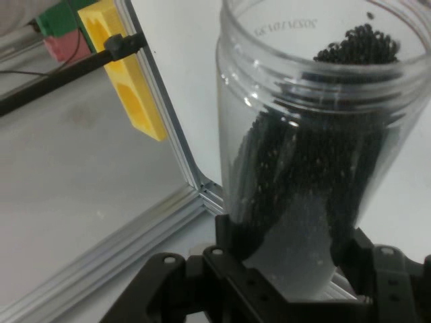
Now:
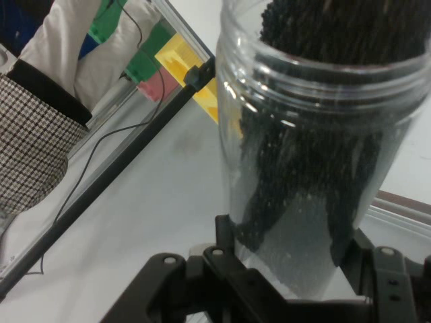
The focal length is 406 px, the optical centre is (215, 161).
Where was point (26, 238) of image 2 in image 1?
out of view
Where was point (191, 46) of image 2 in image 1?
[120, 14]
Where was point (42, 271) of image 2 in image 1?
out of view
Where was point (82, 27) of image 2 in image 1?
out of view
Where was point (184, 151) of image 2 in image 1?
[77, 121]
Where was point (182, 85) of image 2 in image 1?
[98, 50]
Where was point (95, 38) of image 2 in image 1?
out of view
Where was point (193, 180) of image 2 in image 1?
[78, 153]
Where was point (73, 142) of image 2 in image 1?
out of view
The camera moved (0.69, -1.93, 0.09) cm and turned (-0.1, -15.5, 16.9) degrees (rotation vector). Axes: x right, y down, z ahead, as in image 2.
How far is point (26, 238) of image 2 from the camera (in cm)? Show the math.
Same point in image 1: out of view, so can't triangulate
Depth by eye: about 226.1 cm
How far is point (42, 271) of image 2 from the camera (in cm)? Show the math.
Same point in image 1: out of view, so can't triangulate
Depth by eye: about 172.8 cm
